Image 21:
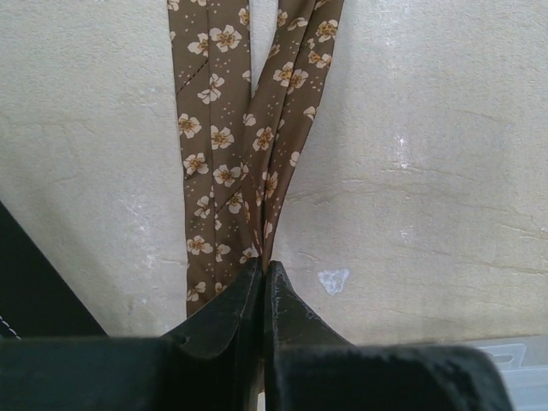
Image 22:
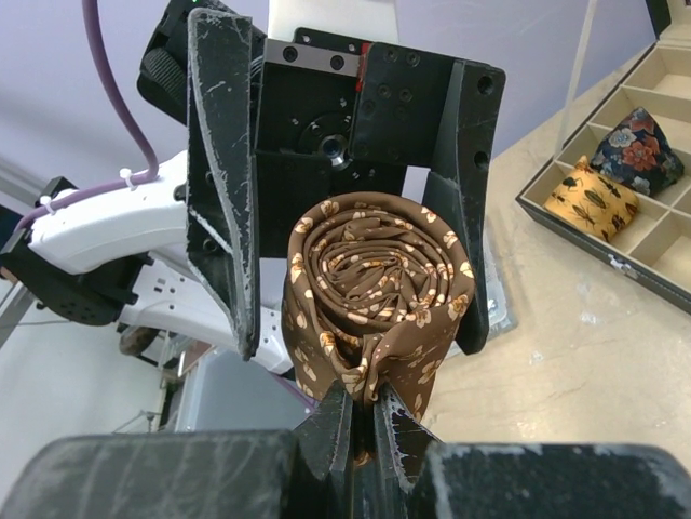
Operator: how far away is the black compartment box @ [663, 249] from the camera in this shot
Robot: 17.6 inches
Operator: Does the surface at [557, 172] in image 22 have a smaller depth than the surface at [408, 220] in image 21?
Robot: no
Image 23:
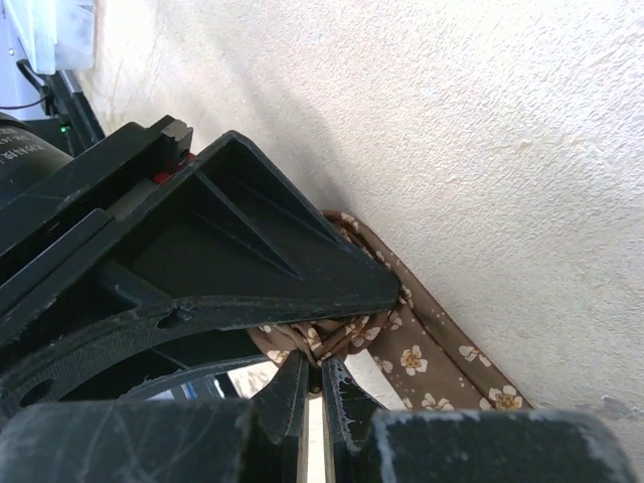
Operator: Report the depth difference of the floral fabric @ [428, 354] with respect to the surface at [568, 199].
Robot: 1.7 inches
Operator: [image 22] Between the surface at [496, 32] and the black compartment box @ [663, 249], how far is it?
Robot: 13.9 inches
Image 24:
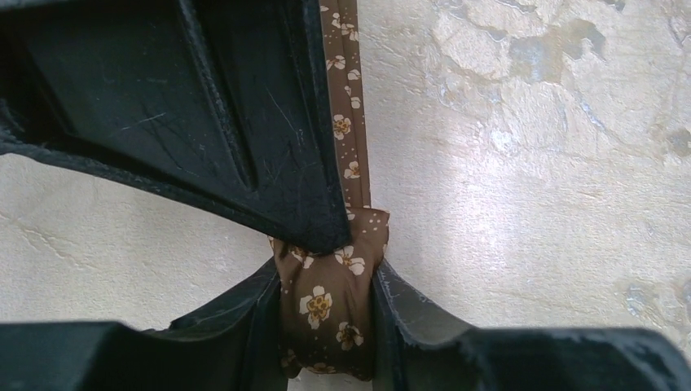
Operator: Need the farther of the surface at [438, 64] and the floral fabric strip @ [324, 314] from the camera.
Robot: the surface at [438, 64]
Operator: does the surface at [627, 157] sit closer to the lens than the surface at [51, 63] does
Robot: no
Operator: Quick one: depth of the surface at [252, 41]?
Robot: 2.9 inches
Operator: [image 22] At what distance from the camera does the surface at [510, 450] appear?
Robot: 1.3 inches
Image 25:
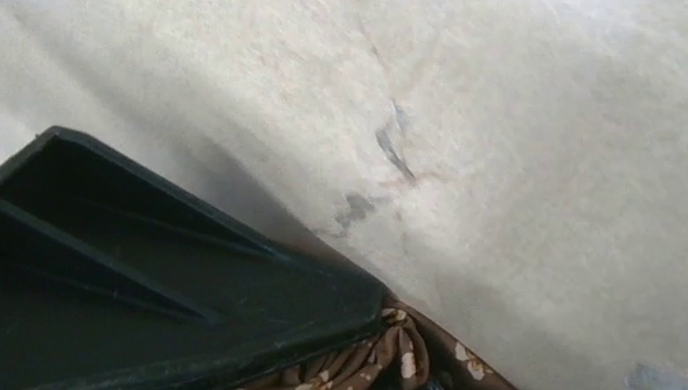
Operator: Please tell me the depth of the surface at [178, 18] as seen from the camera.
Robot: 5.5 inches
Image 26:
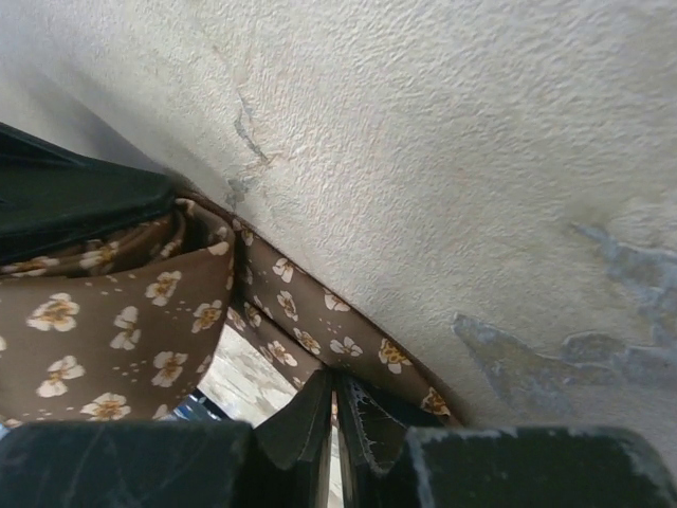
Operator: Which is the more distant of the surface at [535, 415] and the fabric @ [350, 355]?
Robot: the fabric @ [350, 355]
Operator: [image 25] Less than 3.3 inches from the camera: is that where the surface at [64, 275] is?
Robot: no
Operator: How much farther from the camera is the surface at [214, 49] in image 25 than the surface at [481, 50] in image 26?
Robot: 3.0 inches
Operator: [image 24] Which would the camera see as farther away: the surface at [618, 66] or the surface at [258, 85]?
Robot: the surface at [618, 66]
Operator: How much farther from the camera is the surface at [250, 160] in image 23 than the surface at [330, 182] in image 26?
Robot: 1.8 inches
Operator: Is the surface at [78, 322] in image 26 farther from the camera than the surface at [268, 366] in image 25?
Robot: no
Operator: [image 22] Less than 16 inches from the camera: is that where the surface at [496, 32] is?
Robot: no
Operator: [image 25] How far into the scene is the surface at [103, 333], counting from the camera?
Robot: 4.7 inches
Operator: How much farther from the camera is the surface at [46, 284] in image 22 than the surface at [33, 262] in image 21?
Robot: 9.9 inches
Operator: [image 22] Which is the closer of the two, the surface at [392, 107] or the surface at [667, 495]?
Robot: the surface at [667, 495]
